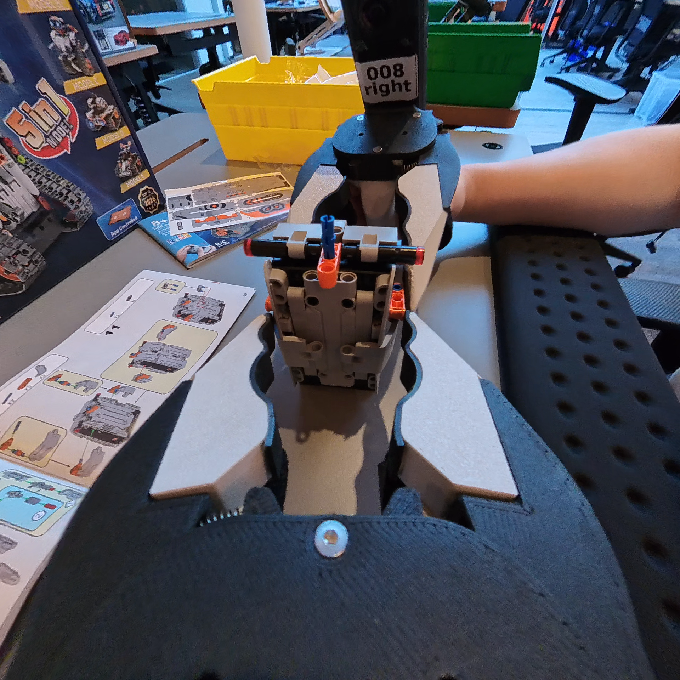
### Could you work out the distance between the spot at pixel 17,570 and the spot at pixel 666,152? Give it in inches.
20.2 in.

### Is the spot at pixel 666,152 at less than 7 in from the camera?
No.

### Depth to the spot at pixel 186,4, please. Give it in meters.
4.385 m.

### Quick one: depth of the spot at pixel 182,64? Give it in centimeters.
360.7 cm.

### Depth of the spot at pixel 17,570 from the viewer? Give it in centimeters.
12.9 cm.

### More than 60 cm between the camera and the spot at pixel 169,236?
No.

